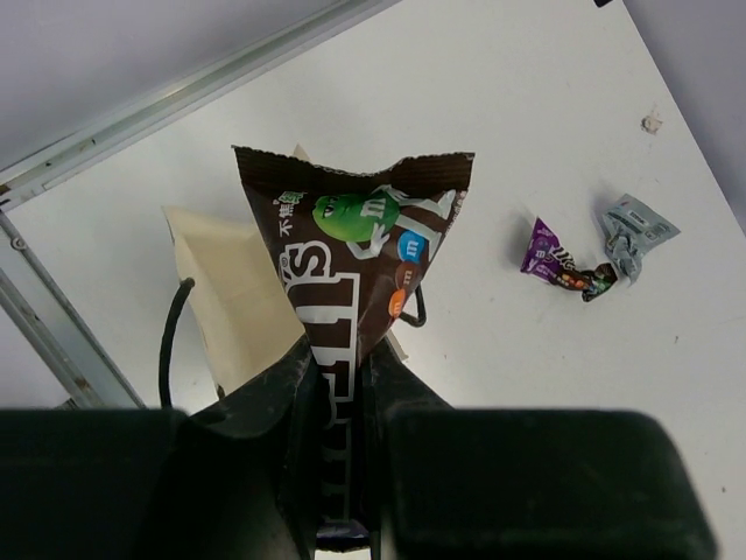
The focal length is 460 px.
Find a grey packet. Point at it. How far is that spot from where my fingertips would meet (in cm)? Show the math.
Where the fingertips would meet: at (347, 336), depth ≈ 14.9 cm
Grey packet: at (635, 230), depth ≈ 53.1 cm
Ahead = object depth - fingertip depth = 53.1 - 14.9 = 38.2 cm
Right of the fingertips ≈ 32.3 cm
Down from the fingertips ≈ -8.0 cm
Total distance = sqrt(ahead^2 + right^2 + down^2) = sqrt(38.2^2 + 32.3^2 + (-8.0)^2) = 50.7 cm
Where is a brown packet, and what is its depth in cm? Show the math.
Location: (353, 242)
Edges: (344, 523), (353, 174)
Size in the image = sqrt((353 - 344)^2 + (523 - 174)^2) = 349 px
True size ≈ 8.6 cm
Distance = focal length * true size / size in the image = 460 * 8.6 / 349 = 11.3 cm
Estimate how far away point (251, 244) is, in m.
0.419
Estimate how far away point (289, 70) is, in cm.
45.3
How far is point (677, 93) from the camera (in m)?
0.568
